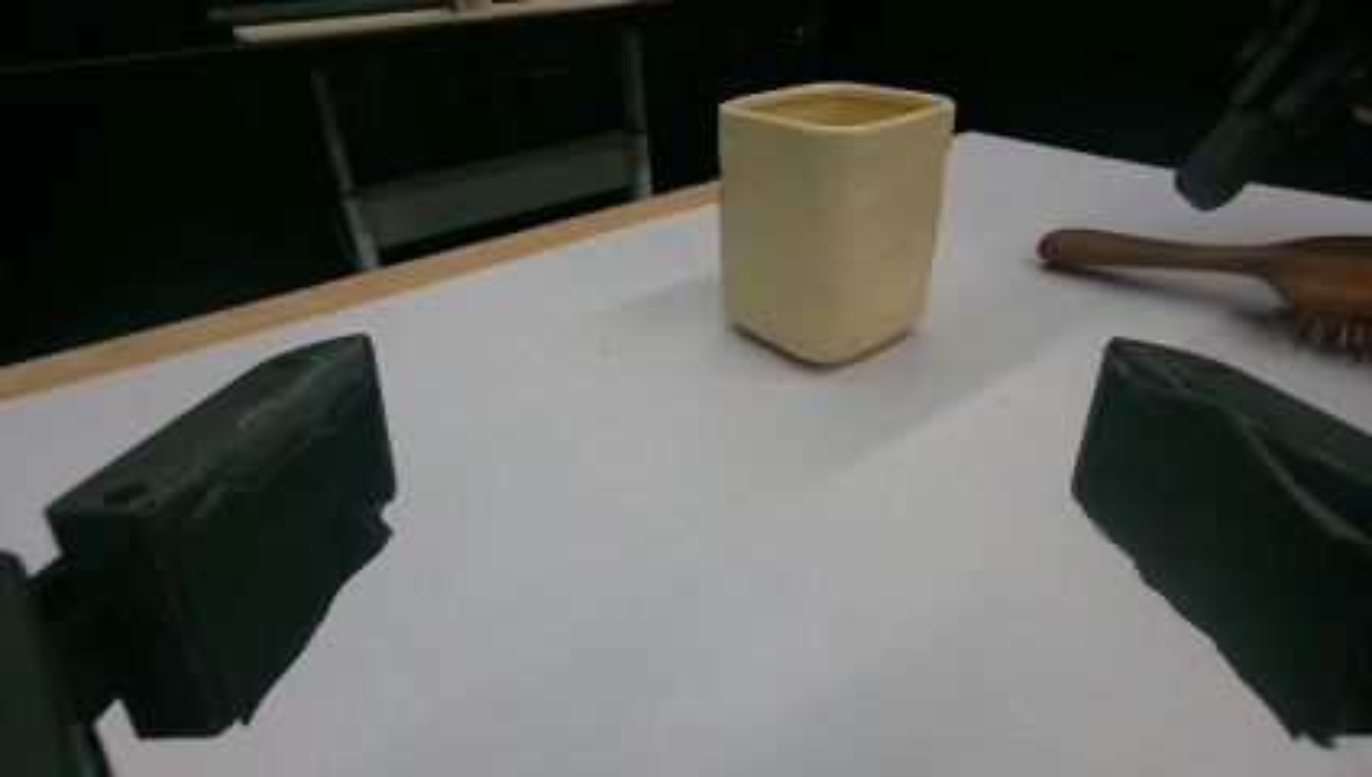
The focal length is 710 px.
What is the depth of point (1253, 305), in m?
0.37
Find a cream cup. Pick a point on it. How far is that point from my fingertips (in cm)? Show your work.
Where the fingertips would meet: pixel (716, 358), depth ≈ 10.8 cm
Cream cup: pixel (833, 221), depth ≈ 28.6 cm
Forward = object depth - fingertip depth = 28.6 - 10.8 = 17.8 cm
Right of the fingertips ≈ 5.5 cm
Down from the fingertips ≈ -6.3 cm
Straight-line distance = √(forward² + right² + down²) = √(17.8² + 5.5² + (-6.3)²) = 19.7 cm
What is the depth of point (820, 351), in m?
0.32
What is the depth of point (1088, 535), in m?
0.23
